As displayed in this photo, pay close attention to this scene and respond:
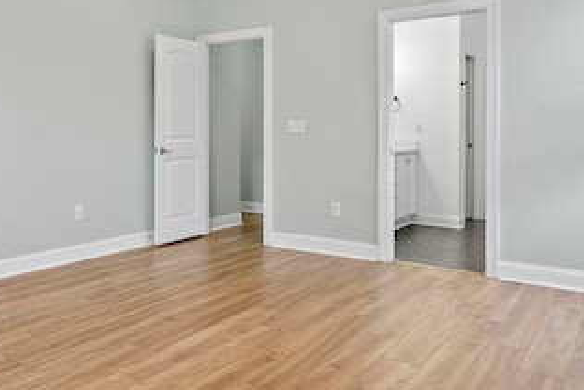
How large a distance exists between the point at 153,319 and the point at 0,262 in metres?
1.53

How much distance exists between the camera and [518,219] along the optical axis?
4458mm

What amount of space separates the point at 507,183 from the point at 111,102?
3.37 metres

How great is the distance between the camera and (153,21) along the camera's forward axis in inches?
202

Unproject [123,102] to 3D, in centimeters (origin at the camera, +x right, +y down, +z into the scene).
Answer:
(-163, -90, 487)

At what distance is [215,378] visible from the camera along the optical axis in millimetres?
2528

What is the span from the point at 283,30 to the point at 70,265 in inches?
118

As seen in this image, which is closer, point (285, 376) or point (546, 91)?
point (285, 376)

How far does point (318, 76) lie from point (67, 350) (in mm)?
3398

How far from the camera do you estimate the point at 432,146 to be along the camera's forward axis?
711cm

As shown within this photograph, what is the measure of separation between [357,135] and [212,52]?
2476 mm

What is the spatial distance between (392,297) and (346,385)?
1446 mm

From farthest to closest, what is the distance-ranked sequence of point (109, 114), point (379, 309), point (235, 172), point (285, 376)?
point (235, 172), point (109, 114), point (379, 309), point (285, 376)

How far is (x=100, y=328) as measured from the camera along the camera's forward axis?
9.88 ft

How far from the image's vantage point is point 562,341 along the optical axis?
3339 mm

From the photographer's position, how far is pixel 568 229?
4.32m

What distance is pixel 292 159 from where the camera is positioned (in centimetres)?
530

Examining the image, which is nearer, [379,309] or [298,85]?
[379,309]

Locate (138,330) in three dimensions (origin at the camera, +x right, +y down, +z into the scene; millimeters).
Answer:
(-895, 772, 3032)

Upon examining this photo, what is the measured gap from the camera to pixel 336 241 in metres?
5.18

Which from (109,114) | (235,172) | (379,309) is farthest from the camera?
(235,172)

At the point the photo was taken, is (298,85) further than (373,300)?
Yes

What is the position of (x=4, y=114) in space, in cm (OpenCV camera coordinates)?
(-225, -62, 375)
